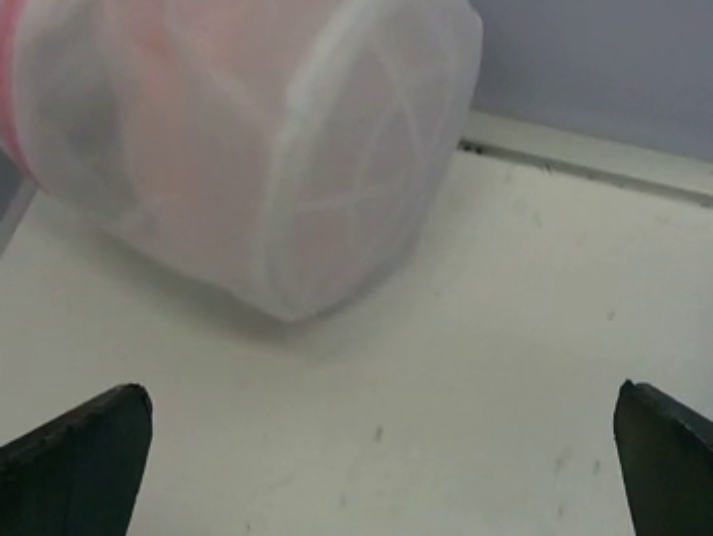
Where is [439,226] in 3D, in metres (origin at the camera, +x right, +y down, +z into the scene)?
(0.044, -0.022, 0.415)

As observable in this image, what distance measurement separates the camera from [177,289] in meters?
0.414

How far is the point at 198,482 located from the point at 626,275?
0.231m

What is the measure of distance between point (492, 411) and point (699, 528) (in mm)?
268

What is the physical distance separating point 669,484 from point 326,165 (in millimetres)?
196

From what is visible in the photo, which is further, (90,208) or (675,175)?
(675,175)

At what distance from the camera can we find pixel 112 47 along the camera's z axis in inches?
12.26

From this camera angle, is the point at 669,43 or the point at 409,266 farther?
the point at 409,266

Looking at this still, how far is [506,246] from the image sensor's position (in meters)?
0.406

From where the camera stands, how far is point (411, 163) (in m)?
0.327

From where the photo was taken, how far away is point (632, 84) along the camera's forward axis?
0.387 meters

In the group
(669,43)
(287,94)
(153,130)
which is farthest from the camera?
(669,43)

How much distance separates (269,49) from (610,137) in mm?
222

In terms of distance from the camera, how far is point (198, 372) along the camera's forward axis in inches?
15.51

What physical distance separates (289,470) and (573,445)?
132 mm

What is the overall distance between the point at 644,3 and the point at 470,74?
3.29 inches

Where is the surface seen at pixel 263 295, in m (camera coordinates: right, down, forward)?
(-0.037, 0.011, 0.327)

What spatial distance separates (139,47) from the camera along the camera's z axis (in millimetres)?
305

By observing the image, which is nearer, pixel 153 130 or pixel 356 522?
pixel 153 130

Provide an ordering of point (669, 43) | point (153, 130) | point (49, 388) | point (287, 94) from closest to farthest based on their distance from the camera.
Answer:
point (287, 94) < point (153, 130) < point (669, 43) < point (49, 388)

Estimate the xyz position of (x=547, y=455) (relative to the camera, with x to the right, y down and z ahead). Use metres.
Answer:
(0.088, 0.087, 0.359)

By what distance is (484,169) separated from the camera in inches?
16.82

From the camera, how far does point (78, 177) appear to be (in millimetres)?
353
